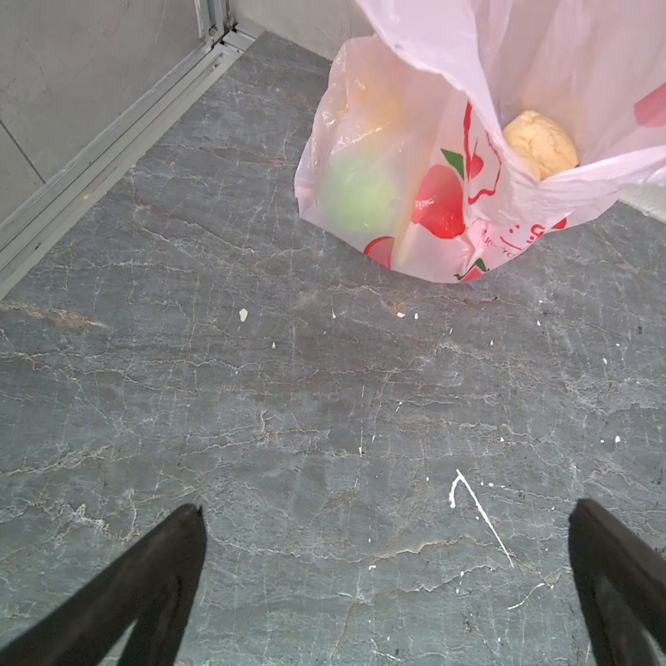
(1) To keep clear of the yellow fruit @ [541, 144], which way should the gripper head, right or left, from the camera's view?
Solution: left
(2) If a push sent the green ball sliding away from the yellow fruit @ [541, 144], which direction would it head from the camera's viewpoint, right or left?
Solution: left
